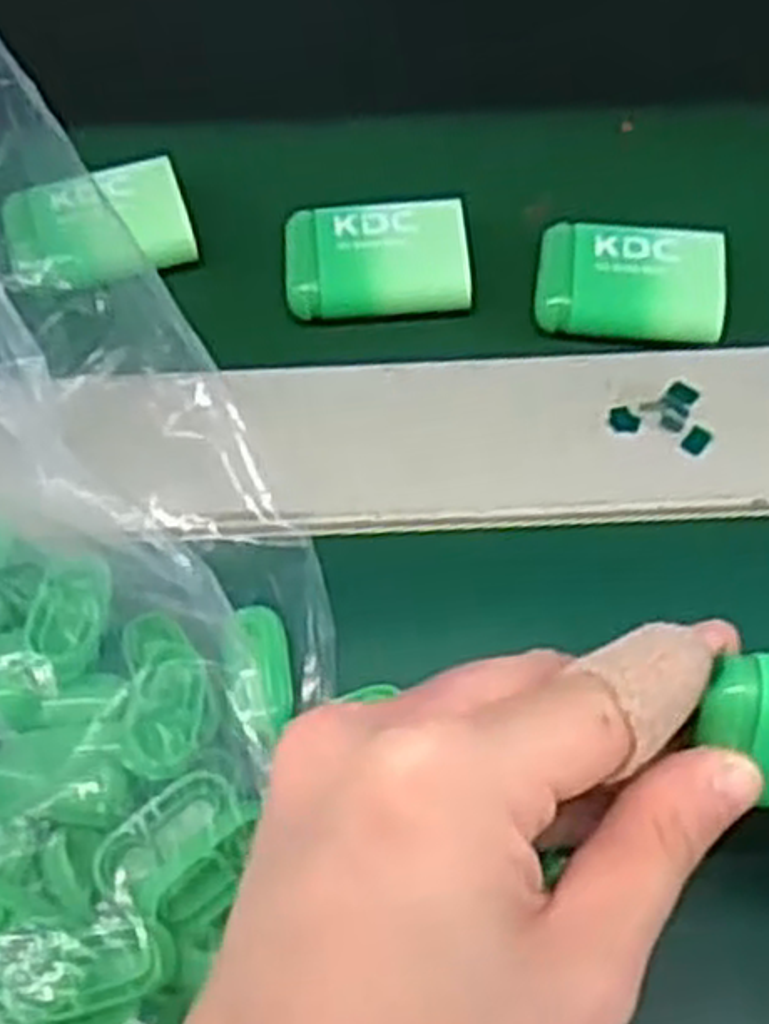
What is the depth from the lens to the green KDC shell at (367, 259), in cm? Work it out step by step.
Edges: (284, 268), (470, 255)
Physical span parallel to the image plane ≈ 5.2 cm
Span in the image = √((470 − 284)² + (268 − 255)²) = 186 px
Focal length ≈ 1250 px
Depth = focal length × physical span ÷ span in the image = 1250 × 5.2 ÷ 186 = 34.9 cm
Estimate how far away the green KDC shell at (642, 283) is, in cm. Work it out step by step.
Edges: (535, 281), (728, 292)
Physical span parallel to the image plane ≈ 5.3 cm
Span in the image = √((728 − 535)² + (292 − 281)²) = 193 px
Depth = focal length × physical span ÷ span in the image = 1250 × 5.3 ÷ 193 = 34.3 cm
